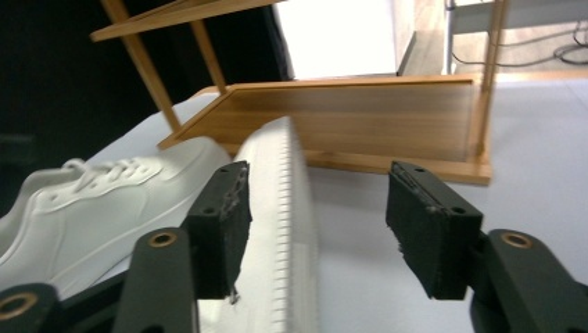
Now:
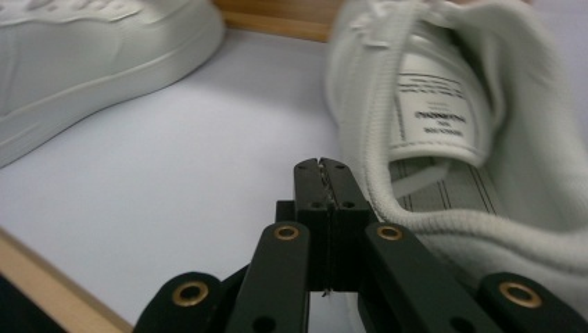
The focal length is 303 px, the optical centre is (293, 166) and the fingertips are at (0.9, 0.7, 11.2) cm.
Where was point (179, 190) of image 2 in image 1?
out of view
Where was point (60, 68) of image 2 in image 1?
[97, 231]
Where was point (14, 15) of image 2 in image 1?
[65, 199]
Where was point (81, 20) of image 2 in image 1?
[115, 189]
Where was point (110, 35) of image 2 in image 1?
[138, 195]
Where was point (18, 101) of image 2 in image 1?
[62, 265]
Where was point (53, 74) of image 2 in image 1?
[91, 236]
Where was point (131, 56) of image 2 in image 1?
[154, 207]
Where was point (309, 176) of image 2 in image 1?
out of view
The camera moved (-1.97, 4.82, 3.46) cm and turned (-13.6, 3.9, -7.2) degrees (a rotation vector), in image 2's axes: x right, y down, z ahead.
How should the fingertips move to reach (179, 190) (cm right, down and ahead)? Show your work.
Match in image 1: out of view, so can't triangulate
Estimated depth ≈ 21.3 cm
Right of the camera = (x - centre x) * depth / focal length = (179 - 293) * 21.3 / 303 = -8.0 cm
Down from the camera = (y - centre y) * depth / focal length = (190 - 166) * 21.3 / 303 = 1.7 cm
From the fingertips = (right, down, depth) - fingertips = (-8.0, 1.7, 21.3) - (0.9, 0.7, 11.2) = (-8.9, 1.0, 10.1) cm
Between the fingers? no
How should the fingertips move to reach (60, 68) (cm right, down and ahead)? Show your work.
Match in image 1: (97, 231)
Lens distortion: small
Without the rotation = (97, 231) rotated by (13.6, -3.9, 7.2) degrees = (67, 132)
Parallax in y = 132 - 68 = 64 px
Pixels from centre = 132 - 166 = -34 px
Depth = (focal length * move down - pixels from centre * move ahead) / parallax = (303 * 4.82 - (-34) * 3.46) / 64 = (1460.46 - (-117.64)) / 64 = 1578.1 / 64 = 24.7 cm
Right of the camera ≈ -19.3 cm
Down from the camera ≈ -8.0 cm
From the fingertips = (right, down, depth) - fingertips = (-19.3, -8.0, 24.7) - (0.9, 0.7, 11.2) = (-20.2, -8.7, 13.5) cm
Between the fingers? no
